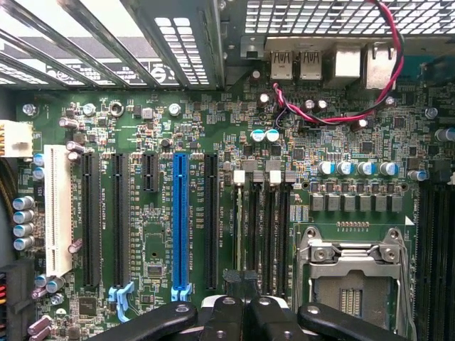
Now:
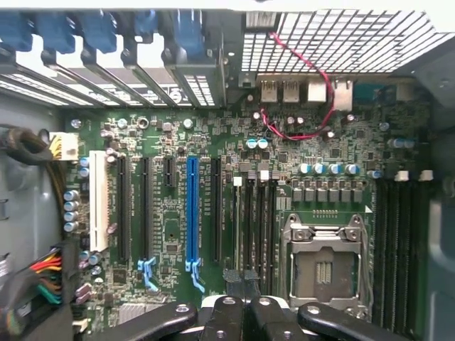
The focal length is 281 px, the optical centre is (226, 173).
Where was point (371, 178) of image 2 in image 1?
[414, 181]
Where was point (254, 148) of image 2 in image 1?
[261, 142]
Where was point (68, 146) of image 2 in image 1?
[15, 139]
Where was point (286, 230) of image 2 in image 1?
[302, 248]
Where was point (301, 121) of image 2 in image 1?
[323, 105]
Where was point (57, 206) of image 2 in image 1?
[6, 216]
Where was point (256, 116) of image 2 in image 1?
[263, 98]
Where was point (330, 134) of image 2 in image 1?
[362, 122]
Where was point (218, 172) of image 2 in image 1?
[214, 173]
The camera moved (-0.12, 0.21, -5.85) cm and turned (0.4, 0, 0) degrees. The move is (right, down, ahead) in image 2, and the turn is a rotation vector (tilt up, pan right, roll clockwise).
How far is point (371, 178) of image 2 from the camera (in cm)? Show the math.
Same point in image 1: (414, 181)
Lens distortion: small
With the camera's turn undone = (414, 181) rotated by (-0.4, 0, 0) degrees = (414, 183)
Parallax in x = 414 - 371 = 43 px
Pixels from centre = 414 - 226 = 188 px
Depth = (focal length × move right - pixels from centre × move ahead) / parallax = (281 × (-0.12) - 188 × (-5.85)) / 43 = (-33.72 - (-1099.8)) / 43 = 1066.08 / 43 = 24.8 cm
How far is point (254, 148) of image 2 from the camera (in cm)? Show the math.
Same point in image 1: (261, 142)
Lens distortion: small
With the camera's turn undone = (261, 142) rotated by (-0.4, 0, 0) degrees = (261, 144)
Parallax in x = 261 - 254 = 7 px, too small to triangulate
Estimated depth ≈ 25.0 cm
